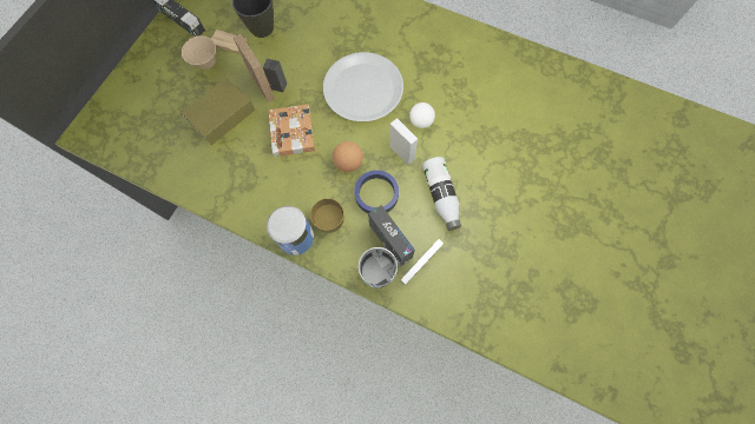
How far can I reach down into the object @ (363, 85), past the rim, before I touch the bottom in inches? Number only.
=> 0.5
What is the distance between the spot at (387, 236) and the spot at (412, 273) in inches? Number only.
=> 4.0
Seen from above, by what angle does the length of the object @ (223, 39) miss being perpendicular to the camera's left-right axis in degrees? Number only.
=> 69
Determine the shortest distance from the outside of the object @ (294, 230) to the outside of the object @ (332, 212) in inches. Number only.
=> 0.3
